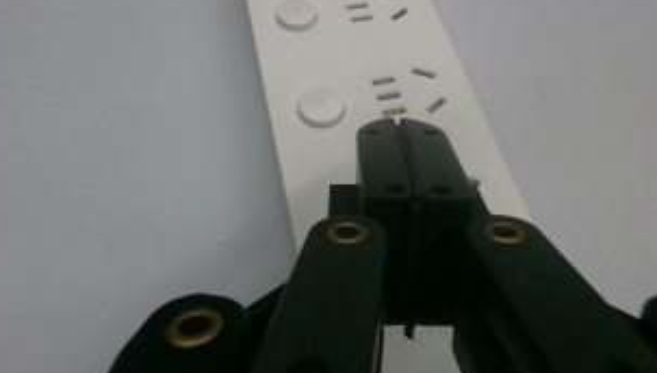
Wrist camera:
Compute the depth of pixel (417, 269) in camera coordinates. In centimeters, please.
Looking through the camera, pixel (417, 269) is about 8.6 cm away.
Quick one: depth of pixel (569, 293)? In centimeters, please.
In this image, the depth of pixel (569, 293) is roughly 6.2 cm.
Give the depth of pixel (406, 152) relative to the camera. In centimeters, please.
Pixel (406, 152) has a depth from the camera of 10.1 cm.
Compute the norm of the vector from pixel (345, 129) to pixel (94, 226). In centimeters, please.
In the real scene, pixel (345, 129) and pixel (94, 226) are separated by 9.3 cm, point to point.
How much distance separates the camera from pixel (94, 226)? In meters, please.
The camera is separated from pixel (94, 226) by 0.168 m.
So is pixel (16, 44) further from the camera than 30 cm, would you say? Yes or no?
No.
